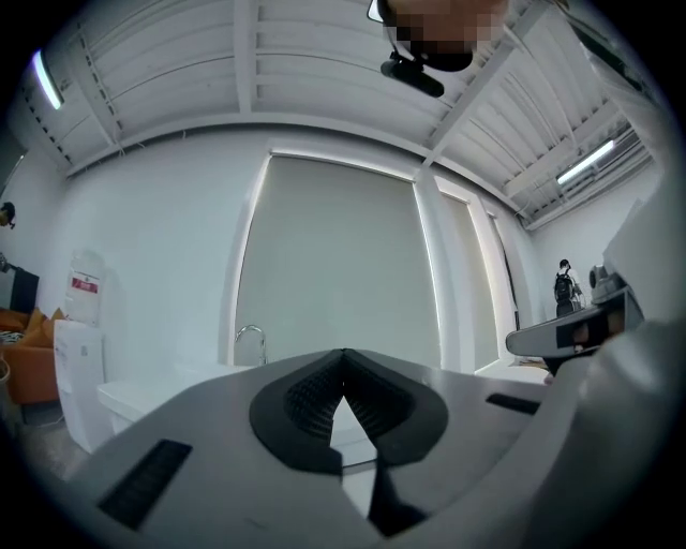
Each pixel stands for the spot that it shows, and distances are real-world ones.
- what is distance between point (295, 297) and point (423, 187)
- approx. 1.68 m
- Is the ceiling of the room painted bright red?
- No, the ceiling is white rather than bright red.
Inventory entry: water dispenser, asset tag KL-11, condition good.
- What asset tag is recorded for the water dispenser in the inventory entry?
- The recorded asset tag is KL-11.
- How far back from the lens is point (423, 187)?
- approx. 1.51 m
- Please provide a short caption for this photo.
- Fisheye view of a gripper in a white room
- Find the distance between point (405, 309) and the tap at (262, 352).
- approx. 1.00 m
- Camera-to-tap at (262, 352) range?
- approx. 0.67 m
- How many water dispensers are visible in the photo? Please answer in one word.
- One
